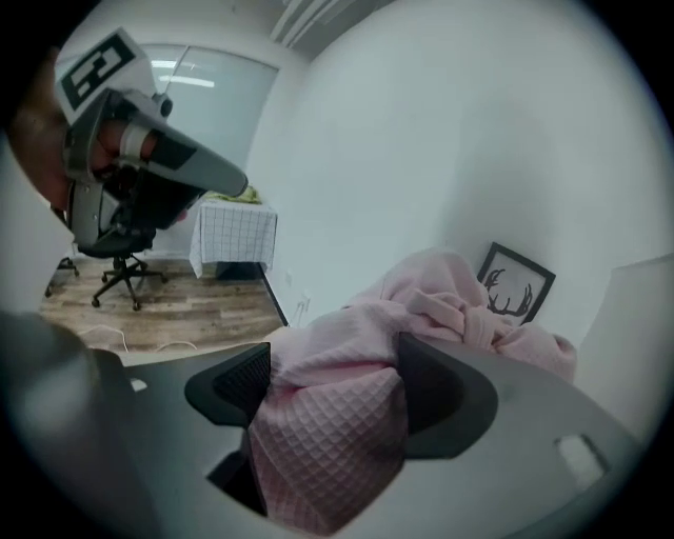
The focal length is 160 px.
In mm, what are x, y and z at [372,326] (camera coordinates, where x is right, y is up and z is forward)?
(20, -35, 90)

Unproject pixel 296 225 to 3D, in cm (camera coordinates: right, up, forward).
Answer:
(-25.4, 26.0, 93.7)

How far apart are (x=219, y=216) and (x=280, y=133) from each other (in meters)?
0.961

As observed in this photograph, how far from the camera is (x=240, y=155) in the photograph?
1.337m

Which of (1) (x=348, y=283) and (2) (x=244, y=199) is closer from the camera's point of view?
(1) (x=348, y=283)

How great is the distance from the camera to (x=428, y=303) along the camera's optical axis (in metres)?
0.087

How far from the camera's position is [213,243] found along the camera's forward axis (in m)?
0.983

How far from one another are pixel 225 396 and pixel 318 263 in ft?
2.411

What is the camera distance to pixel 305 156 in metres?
0.870

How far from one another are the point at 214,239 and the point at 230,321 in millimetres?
612

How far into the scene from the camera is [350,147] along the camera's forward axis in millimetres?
588

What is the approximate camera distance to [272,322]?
114.6 centimetres

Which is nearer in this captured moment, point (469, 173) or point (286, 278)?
point (469, 173)

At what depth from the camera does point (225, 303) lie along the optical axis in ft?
3.548

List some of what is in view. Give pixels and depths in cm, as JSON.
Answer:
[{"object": "checked cloth", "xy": [234, 237], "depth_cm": 106.9}, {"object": "pink garment", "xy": [421, 306], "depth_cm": 8.8}]

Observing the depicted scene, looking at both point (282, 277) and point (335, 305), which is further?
point (282, 277)

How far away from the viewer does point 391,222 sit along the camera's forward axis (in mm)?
467

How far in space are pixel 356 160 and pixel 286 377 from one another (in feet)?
2.309
